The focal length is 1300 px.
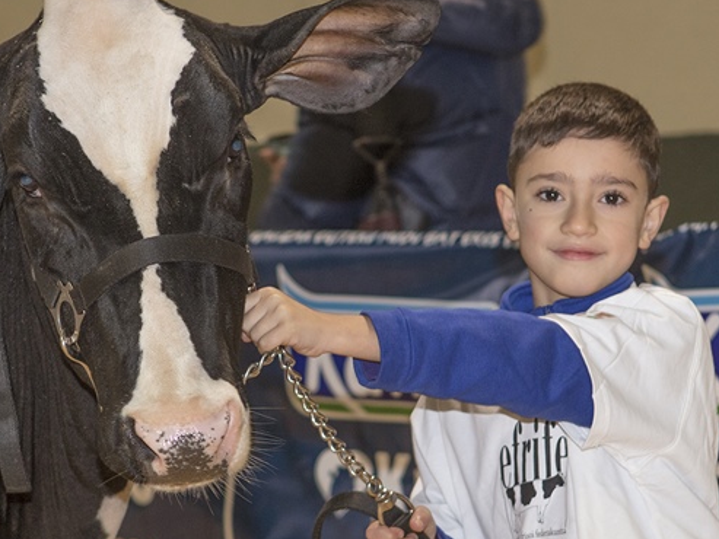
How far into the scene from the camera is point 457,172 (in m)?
4.93

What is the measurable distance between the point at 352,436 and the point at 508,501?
1908 millimetres

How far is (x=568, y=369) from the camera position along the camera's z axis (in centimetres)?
209

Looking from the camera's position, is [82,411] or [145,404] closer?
[145,404]

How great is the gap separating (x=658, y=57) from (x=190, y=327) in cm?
687

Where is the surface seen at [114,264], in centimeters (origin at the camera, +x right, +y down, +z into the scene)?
(-38, -1, 200)

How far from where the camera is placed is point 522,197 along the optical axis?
7.91 ft

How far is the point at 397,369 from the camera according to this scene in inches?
79.5

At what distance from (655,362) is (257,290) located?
68 cm

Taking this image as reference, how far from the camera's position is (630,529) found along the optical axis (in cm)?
222

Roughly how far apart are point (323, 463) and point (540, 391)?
7.60 ft

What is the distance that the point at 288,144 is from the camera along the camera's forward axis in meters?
5.54

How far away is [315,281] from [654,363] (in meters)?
2.26

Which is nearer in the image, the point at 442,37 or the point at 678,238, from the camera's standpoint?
the point at 678,238

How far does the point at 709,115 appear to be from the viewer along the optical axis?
834cm

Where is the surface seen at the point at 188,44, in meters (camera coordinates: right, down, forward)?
(-0.29, -0.38, 2.18)

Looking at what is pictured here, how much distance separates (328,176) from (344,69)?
102 inches

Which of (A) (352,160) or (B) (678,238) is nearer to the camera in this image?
(B) (678,238)

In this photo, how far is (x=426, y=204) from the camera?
497cm

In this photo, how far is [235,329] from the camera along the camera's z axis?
2091 millimetres

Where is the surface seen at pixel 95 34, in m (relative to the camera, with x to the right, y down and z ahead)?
(-0.44, -0.39, 2.15)

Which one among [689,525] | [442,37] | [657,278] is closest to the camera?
[689,525]

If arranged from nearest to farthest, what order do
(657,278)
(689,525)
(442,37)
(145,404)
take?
(145,404) → (689,525) → (657,278) → (442,37)
